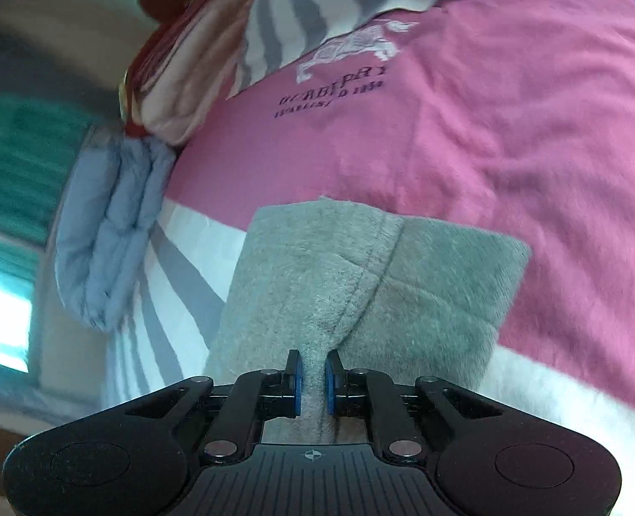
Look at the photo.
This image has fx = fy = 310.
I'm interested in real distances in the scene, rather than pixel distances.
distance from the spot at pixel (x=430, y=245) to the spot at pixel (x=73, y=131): 1804 mm
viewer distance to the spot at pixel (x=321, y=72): 285 mm
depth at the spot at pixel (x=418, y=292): 120 mm
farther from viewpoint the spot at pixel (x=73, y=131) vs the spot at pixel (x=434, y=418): the spot at pixel (x=73, y=131)
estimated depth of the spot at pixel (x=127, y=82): 560 mm
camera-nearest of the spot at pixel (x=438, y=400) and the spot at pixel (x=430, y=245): the spot at pixel (x=438, y=400)
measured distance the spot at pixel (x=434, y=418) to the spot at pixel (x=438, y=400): 6 mm
